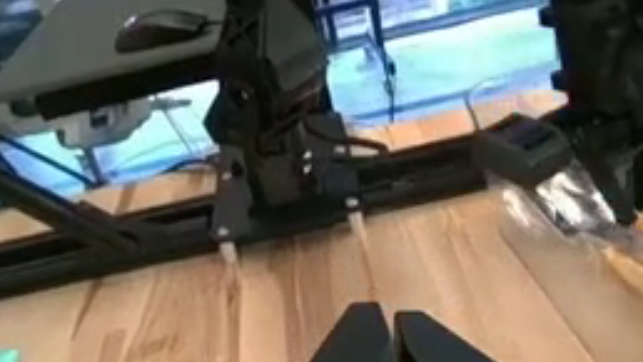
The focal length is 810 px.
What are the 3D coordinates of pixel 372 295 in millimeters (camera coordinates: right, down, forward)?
(36, 81, 571)

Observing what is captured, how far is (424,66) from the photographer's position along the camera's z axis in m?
3.293

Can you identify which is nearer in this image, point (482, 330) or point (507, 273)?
point (482, 330)

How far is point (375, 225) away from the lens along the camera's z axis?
0.656 meters

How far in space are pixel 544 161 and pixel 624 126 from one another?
60 mm

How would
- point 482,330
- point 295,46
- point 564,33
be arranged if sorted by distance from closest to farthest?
point 564,33 → point 482,330 → point 295,46

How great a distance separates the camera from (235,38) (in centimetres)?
60.7

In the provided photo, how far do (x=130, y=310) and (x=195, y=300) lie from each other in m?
0.052

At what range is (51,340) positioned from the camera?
0.608 meters

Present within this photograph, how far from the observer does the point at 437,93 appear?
3.029m

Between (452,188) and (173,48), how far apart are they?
50.7 centimetres

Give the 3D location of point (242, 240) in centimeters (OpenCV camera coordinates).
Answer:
(-6.3, 4.9, 65.4)

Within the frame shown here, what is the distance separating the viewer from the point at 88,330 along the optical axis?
60.8 cm

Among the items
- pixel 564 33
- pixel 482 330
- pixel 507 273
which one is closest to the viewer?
pixel 564 33

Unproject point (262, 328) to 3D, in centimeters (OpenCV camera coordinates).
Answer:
(-4.1, 10.3, 56.3)

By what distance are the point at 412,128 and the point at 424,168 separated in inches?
4.23

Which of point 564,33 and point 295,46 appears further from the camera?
point 295,46

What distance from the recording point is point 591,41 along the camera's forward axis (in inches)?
17.06

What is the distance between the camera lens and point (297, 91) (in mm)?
619

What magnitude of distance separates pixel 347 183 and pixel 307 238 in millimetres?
56

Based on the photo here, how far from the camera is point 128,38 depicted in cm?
106.0

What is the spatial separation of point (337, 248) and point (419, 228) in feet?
0.219
